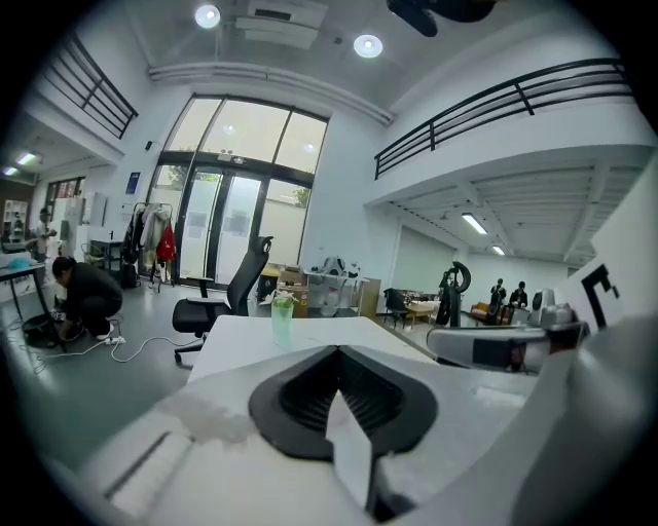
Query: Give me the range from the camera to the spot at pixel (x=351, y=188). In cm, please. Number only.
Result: 307
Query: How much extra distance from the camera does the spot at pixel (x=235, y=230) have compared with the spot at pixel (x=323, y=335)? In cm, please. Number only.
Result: 214
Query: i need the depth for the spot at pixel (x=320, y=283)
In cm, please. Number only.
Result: 270
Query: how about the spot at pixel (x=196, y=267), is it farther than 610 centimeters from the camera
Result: no
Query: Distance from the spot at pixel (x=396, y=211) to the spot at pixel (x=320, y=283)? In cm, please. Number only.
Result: 255
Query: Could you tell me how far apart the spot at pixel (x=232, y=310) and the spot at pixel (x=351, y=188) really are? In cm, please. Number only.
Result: 305
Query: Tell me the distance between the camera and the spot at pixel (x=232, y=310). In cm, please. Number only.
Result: 119
